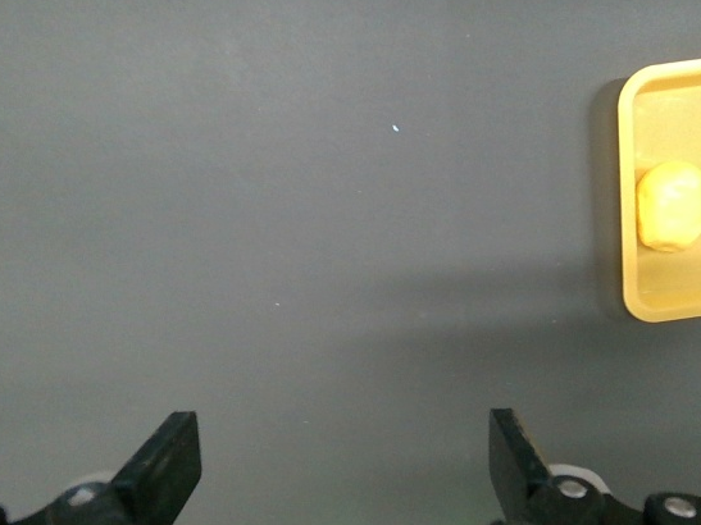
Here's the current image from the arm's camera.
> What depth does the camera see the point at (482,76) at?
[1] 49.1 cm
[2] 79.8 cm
1
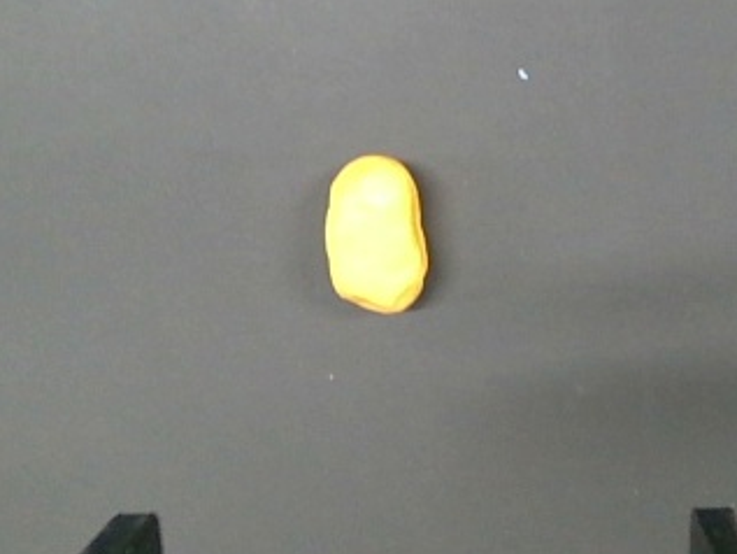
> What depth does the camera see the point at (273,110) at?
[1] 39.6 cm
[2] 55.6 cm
2
